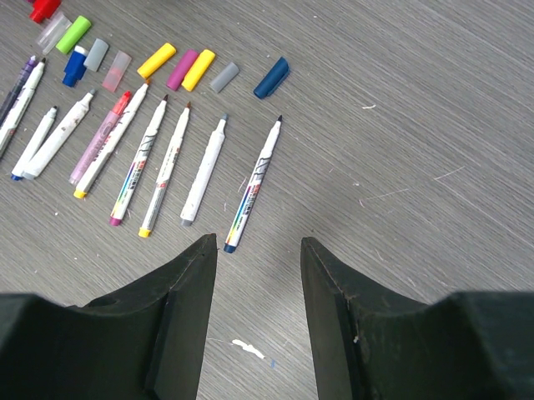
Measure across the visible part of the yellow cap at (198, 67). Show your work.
Real size ≈ 4.3 cm
Opposite edges: (185, 88), (210, 50)
Apparent size = √((210 - 185)² + (88 - 50)²) = 45 px
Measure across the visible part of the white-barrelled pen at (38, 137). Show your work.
Real size ≈ 8.3 cm
Opposite edges: (14, 179), (56, 107)
Apparent size = √((56 - 14)² + (179 - 107)²) = 83 px
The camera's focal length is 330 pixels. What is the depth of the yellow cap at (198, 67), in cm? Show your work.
Distance = focal length · real size / apparent size = 330 · 4.3 / 45 = 31.5 cm
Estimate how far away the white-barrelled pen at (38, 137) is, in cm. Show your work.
Distance = focal length · real size / apparent size = 330 · 8.3 / 83 = 33.0 cm
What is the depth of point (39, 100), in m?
0.334
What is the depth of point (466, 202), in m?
0.287
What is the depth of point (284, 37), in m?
0.313
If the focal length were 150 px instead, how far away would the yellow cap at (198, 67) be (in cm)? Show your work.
Distance = focal length · real size / apparent size = 150 · 4.3 / 45 = 14.3 cm
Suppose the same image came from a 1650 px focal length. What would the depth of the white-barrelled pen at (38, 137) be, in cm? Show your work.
Distance = focal length · real size / apparent size = 1650 · 8.3 / 83 = 165.0 cm
